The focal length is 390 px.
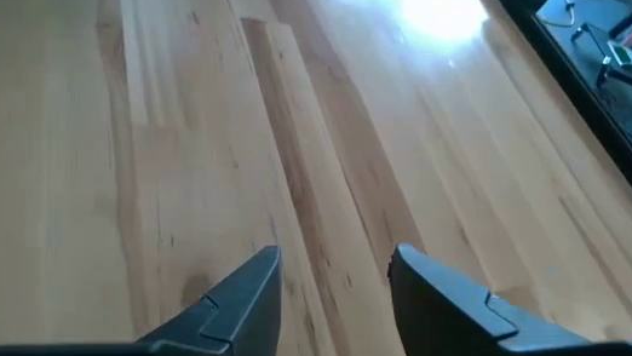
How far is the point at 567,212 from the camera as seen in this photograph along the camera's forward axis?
357mm

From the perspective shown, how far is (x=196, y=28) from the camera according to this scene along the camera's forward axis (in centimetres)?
28.9

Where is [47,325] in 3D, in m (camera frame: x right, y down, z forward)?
(-0.112, 0.061, 0.156)

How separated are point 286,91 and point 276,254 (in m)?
0.212

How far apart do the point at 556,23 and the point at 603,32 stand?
0.499 meters

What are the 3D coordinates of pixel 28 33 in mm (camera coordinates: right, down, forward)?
(-170, -85, 229)

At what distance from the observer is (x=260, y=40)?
1.022 feet

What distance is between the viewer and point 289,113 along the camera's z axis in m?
0.281

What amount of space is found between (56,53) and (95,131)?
60mm

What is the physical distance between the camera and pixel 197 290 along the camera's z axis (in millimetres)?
189

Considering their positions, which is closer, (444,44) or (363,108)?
(363,108)

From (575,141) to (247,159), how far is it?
382 millimetres

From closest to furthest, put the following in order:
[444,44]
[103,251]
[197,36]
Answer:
[103,251]
[197,36]
[444,44]

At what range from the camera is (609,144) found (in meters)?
0.453

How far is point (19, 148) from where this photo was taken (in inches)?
7.50

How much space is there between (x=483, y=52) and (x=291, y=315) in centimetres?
39.6

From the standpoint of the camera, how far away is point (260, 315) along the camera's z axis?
0.236 feet

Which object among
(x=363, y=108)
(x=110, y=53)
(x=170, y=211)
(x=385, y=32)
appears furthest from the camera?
(x=385, y=32)

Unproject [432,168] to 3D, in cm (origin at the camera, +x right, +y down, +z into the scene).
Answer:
(9.2, -0.7, 31.3)

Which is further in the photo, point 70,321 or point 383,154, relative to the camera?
point 383,154

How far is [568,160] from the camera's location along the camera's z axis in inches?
16.10

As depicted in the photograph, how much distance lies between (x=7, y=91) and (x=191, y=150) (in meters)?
0.099

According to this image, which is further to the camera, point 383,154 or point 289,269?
point 383,154
